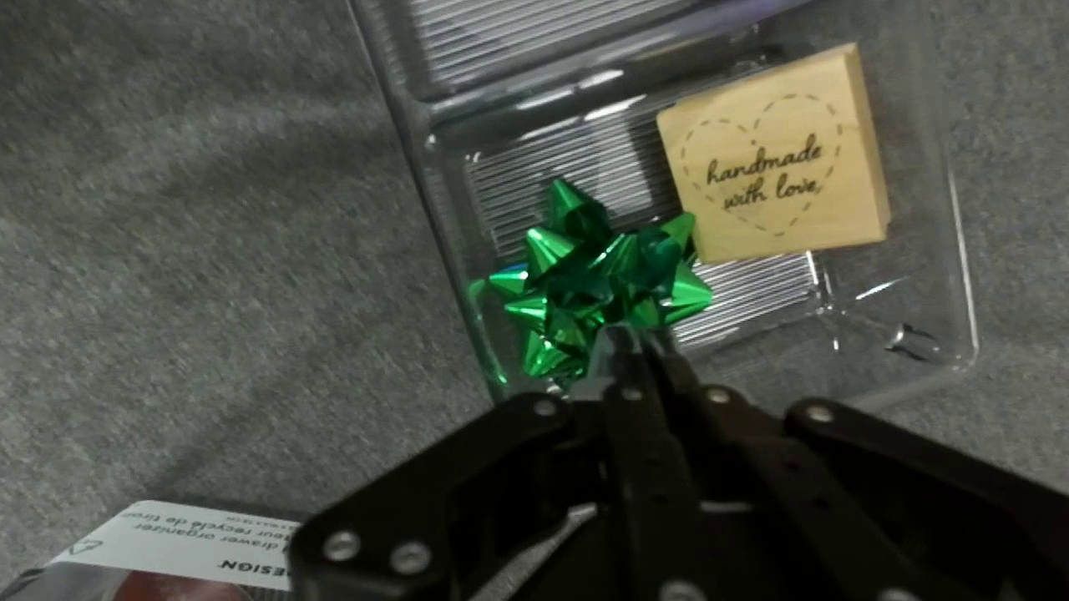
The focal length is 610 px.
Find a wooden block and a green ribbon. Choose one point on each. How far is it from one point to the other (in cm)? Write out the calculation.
Wooden block: pixel (772, 159), depth ≈ 17.0 cm
Green ribbon: pixel (613, 275), depth ≈ 17.5 cm
Difference in the image plane ≈ 5.3 cm
Depth difference = 17.5 - 17.0 = 0.5 cm
Straight-line distance = sqrt(difference in the image plane^2 + depth difference^2) = sqrt(5.3^2 + 0.5^2) = 5.3 cm
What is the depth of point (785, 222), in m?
0.176
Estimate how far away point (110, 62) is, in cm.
18.5
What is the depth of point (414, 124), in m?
0.197
